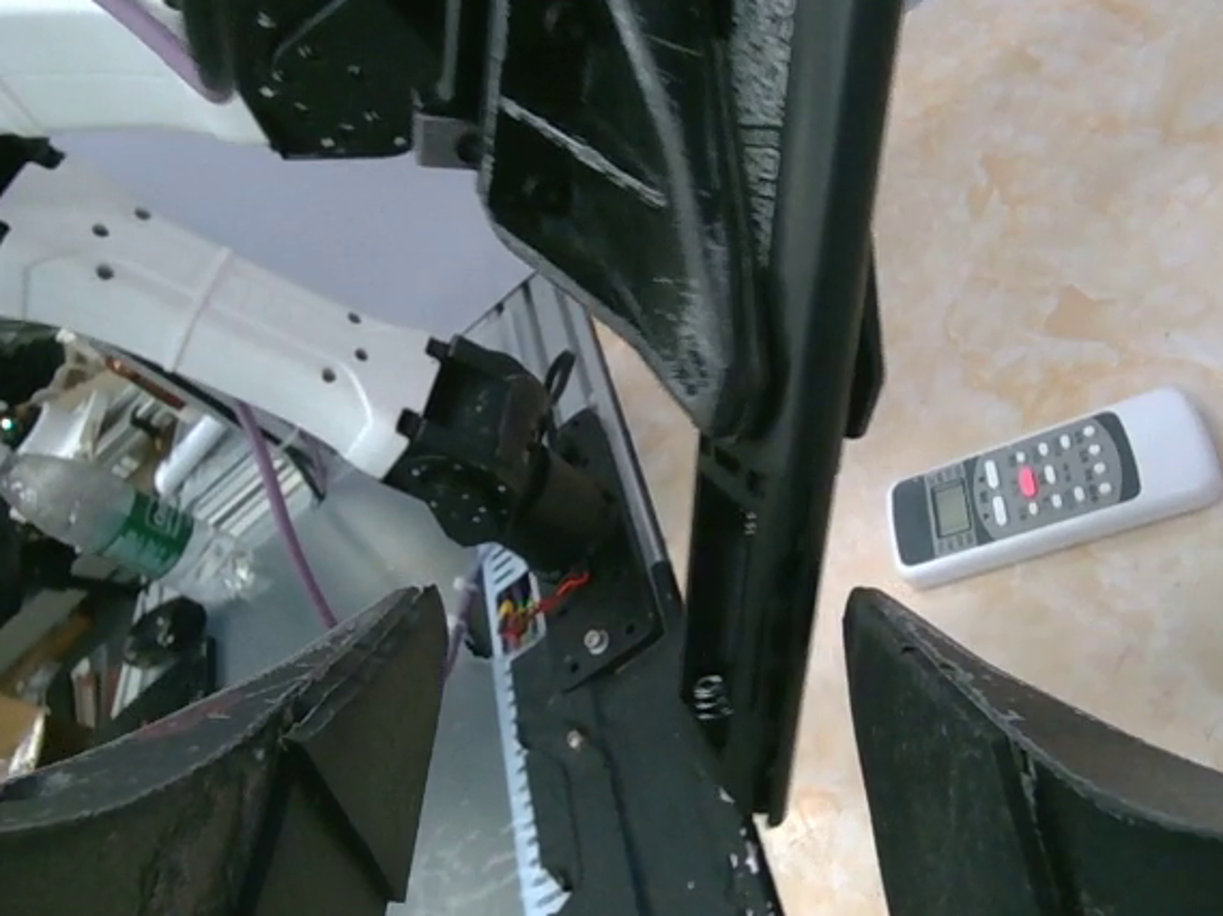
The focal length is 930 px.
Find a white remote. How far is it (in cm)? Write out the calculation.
Pixel: (1108, 474)
Endpoints: (892, 544), (1208, 438)
Size in the image = √((1208 − 892)² + (544 − 438)²) = 333 px
Real size ≈ 13.2 cm
Depth = focal length × real size ÷ size in the image = 930 × 13.2 ÷ 333 = 36.9 cm
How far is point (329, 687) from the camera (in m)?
0.10
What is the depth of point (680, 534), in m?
0.53
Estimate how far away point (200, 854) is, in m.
0.07
